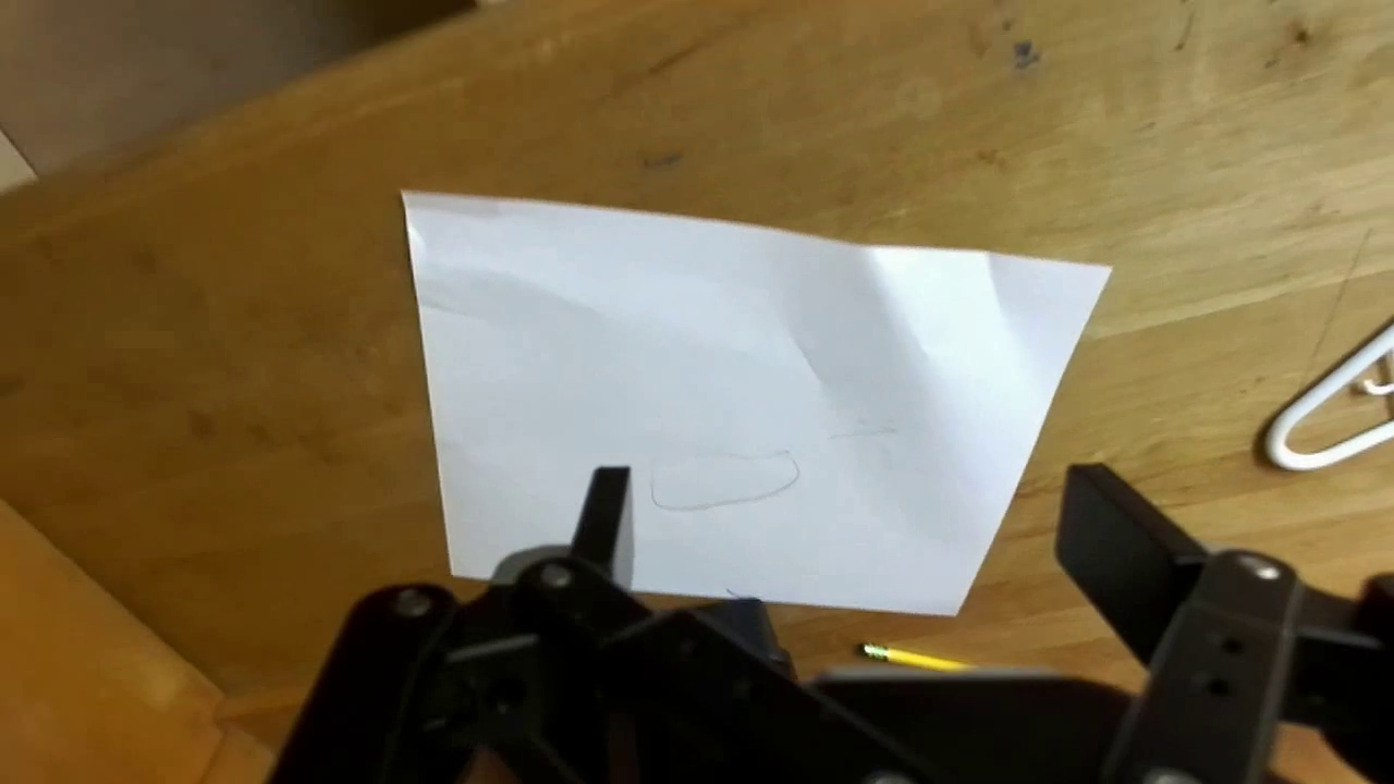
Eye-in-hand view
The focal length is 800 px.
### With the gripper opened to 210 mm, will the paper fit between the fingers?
no

